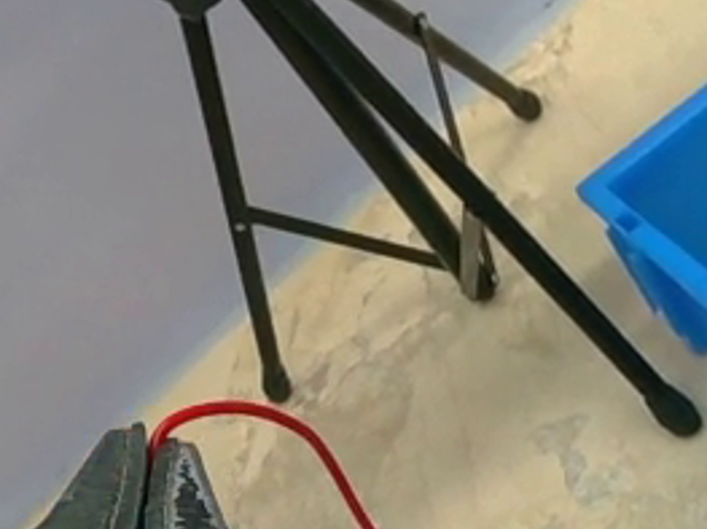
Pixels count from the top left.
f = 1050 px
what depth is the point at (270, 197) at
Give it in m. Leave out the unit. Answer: 0.761
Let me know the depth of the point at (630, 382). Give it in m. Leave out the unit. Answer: 0.526
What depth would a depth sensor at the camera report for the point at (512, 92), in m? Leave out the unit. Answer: 0.691
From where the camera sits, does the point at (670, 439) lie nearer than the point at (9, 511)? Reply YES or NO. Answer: YES.
